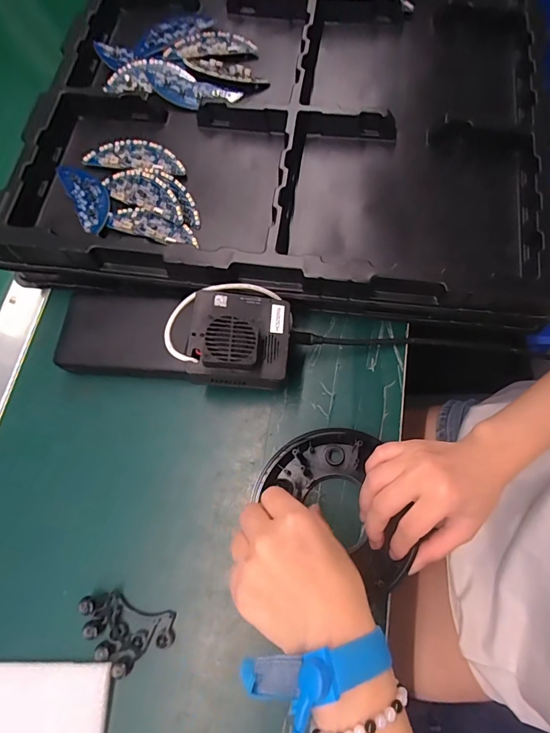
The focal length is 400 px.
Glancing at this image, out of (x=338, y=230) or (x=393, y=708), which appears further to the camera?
(x=338, y=230)

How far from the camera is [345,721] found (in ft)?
0.646

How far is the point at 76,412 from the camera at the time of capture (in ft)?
1.236

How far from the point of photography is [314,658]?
20.1 cm

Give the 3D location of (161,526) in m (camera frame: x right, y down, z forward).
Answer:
(-0.087, 0.130, 0.336)

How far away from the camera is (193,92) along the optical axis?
1.421ft

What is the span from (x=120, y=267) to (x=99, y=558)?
243 mm

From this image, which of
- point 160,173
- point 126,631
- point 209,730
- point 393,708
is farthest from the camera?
point 160,173

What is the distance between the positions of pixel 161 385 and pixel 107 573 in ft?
0.503

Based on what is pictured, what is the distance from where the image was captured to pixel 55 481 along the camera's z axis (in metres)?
0.362

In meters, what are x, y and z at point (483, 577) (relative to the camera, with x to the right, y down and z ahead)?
(0.223, 0.224, 0.387)

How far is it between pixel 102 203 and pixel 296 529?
341mm

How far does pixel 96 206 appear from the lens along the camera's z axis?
398 millimetres

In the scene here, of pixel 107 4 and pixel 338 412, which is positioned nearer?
pixel 338 412

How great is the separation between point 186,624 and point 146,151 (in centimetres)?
42.0

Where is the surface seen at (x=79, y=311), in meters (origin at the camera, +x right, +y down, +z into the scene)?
(-0.167, -0.048, 0.383)

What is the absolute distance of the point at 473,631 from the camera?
1.249ft

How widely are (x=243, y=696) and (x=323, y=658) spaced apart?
0.433 feet

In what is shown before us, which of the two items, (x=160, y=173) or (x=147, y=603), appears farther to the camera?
(x=160, y=173)

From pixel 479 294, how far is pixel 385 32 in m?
0.365

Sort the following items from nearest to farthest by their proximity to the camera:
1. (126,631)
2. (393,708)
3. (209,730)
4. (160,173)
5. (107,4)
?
(393,708)
(209,730)
(126,631)
(160,173)
(107,4)

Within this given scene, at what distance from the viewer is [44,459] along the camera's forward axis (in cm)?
36.8

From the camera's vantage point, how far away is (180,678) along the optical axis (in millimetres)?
297
